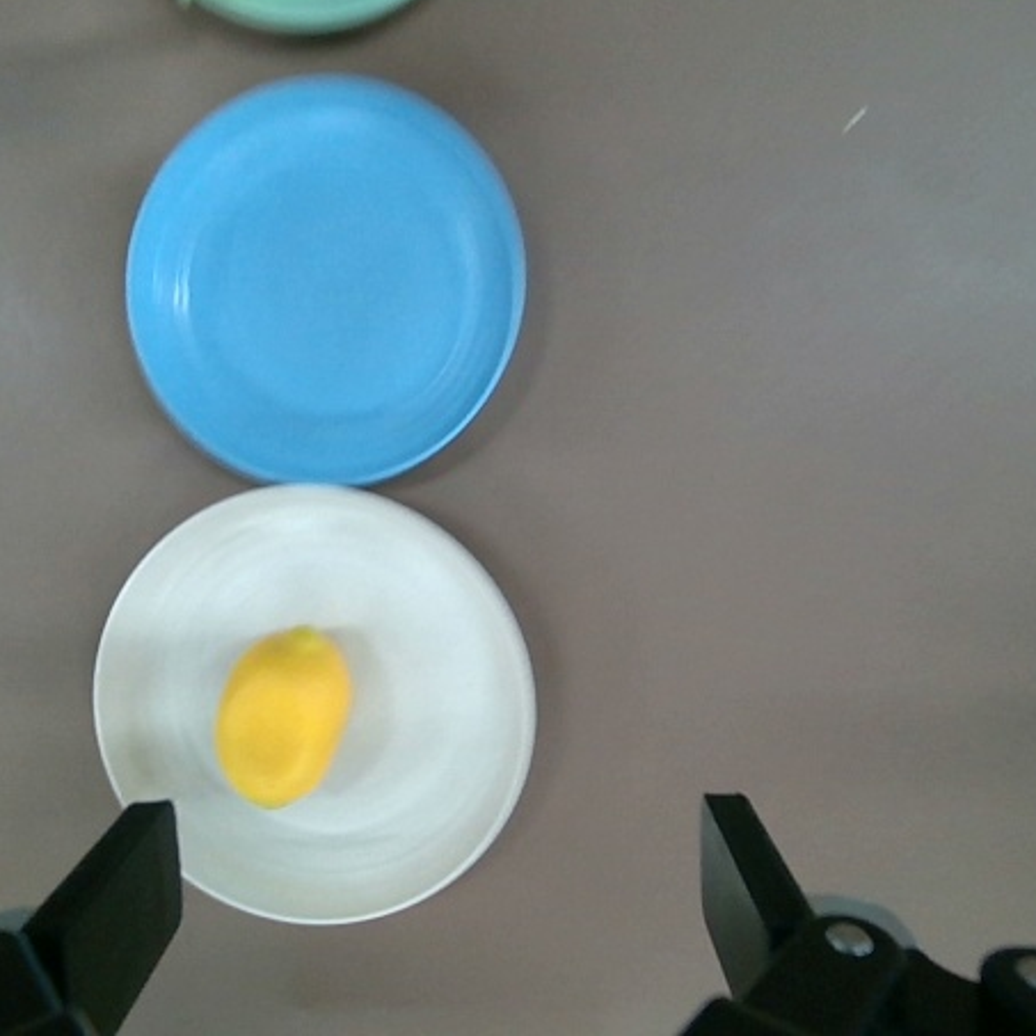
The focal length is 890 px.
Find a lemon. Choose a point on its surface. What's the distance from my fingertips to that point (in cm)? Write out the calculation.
Where the fingertips would meet: pixel (441, 812), depth ≈ 16.4 cm
Lemon: pixel (284, 714), depth ≈ 41.0 cm
Ahead = object depth - fingertip depth = 41.0 - 16.4 = 24.6 cm
Right of the fingertips ≈ -8.9 cm
Down from the fingertips ≈ 4.4 cm
Total distance = sqrt(ahead^2 + right^2 + down^2) = sqrt(24.6^2 + (-8.9)^2 + 4.4^2) = 26.5 cm
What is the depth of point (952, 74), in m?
0.422
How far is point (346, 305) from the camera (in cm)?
44.0
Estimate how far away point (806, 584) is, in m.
0.444
